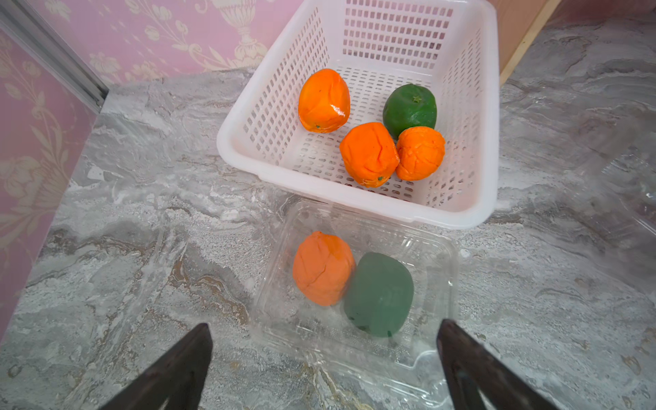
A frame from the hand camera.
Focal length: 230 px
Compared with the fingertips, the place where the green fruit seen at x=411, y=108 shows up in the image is higher.
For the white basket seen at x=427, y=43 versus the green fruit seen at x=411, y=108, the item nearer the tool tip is the green fruit.
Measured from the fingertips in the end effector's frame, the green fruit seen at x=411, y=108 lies 11 cm right, 5 cm up and 25 cm forward.
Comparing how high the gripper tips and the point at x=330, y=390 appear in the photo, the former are higher.
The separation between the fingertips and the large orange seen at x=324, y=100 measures 27 cm.
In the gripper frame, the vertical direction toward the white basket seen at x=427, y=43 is up.
